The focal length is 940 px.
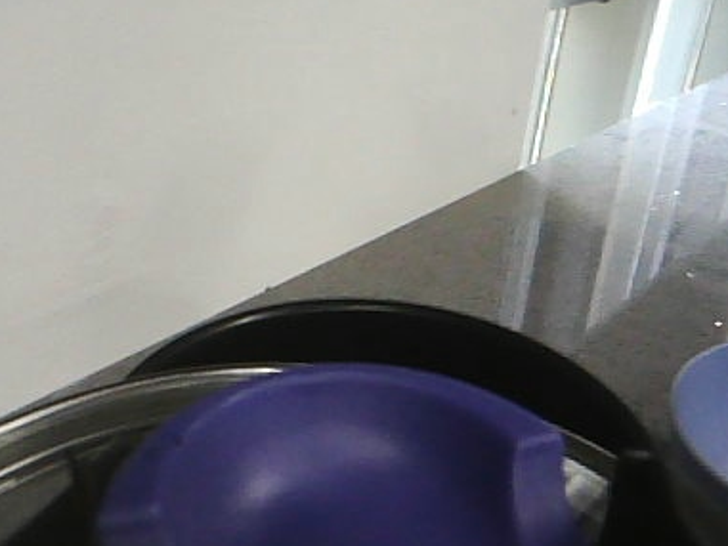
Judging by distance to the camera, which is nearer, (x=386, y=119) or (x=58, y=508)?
(x=58, y=508)

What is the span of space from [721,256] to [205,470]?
28.31 inches

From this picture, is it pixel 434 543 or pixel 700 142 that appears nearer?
pixel 434 543

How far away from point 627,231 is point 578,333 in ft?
0.610

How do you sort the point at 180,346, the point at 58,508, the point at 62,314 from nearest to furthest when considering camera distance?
the point at 58,508
the point at 180,346
the point at 62,314

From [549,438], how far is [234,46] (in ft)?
1.488

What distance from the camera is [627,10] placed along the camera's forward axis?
64.96 inches

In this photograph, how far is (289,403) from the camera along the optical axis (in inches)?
4.52

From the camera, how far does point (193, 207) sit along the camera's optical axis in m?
0.551

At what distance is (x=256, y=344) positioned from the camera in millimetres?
361

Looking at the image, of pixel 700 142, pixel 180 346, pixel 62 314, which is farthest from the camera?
pixel 700 142

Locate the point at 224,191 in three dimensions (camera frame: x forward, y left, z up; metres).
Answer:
(0.568, 0.084, 0.049)

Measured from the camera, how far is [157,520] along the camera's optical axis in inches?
3.76

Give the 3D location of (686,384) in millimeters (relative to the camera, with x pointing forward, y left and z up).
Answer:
(486, -167, -58)

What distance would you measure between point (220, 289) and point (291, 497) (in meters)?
0.500

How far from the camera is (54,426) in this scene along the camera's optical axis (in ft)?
0.841

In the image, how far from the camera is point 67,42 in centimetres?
44.3

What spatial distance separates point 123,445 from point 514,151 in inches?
26.20

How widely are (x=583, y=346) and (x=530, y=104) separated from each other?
320mm

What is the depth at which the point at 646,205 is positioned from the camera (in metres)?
0.837

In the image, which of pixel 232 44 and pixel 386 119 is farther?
pixel 386 119

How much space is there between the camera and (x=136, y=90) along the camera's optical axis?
48.6 cm

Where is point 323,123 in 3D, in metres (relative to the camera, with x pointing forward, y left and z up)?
(0.620, 0.027, 0.099)
